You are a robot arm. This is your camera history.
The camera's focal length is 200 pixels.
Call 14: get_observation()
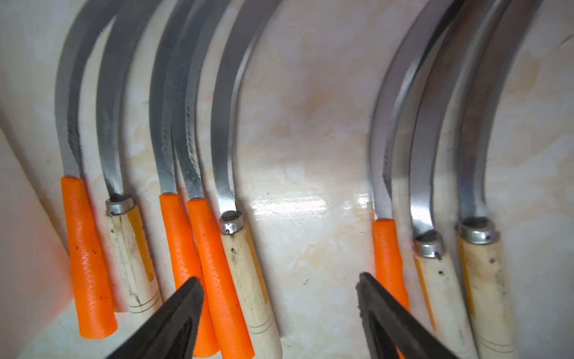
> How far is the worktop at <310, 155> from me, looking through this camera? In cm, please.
13.8 cm.
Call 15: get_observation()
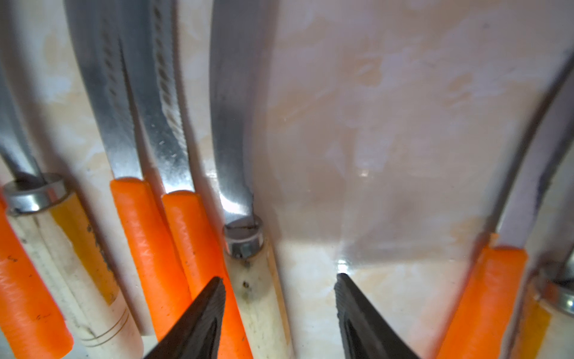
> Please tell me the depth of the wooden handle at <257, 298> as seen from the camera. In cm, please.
8.7 cm.
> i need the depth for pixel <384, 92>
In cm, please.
6.6 cm.
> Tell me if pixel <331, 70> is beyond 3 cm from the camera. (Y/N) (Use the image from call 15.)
Y.
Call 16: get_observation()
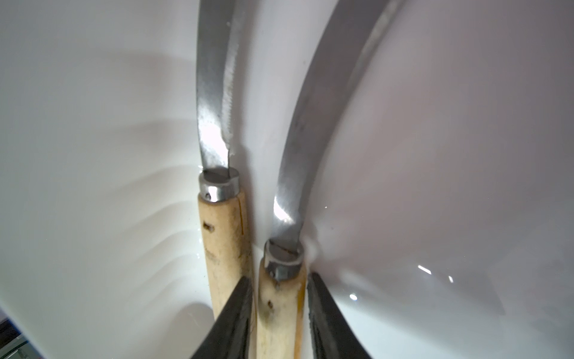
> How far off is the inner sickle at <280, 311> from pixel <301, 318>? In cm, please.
1.4 cm.
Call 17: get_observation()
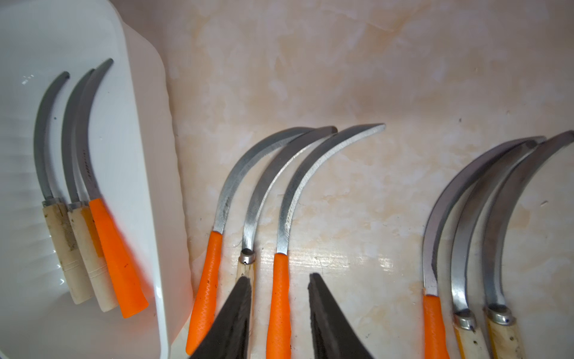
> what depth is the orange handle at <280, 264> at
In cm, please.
22.8 cm.
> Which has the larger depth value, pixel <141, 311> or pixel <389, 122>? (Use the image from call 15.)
Pixel <141, 311>.
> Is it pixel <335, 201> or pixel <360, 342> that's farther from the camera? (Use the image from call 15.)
Pixel <335, 201>.
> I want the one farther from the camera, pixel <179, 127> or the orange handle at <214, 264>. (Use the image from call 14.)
The orange handle at <214, 264>.
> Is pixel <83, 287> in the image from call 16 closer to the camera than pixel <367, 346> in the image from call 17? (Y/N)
Y.
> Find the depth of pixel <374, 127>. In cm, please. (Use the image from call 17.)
20.5 cm.
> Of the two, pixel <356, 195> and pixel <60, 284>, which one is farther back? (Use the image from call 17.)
Pixel <60, 284>.
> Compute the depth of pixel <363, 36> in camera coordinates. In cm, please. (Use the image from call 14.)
11.5 cm.
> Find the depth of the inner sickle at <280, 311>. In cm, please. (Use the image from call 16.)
8.3 cm.
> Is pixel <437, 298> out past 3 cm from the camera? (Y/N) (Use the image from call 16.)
Y.
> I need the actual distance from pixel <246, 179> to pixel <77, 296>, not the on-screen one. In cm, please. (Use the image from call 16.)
8.6 cm.
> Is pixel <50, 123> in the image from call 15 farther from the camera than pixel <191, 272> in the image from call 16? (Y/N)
N.
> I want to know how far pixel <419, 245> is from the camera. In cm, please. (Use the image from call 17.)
20.8 cm.
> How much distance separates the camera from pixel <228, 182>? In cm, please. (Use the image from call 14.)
14.7 cm.
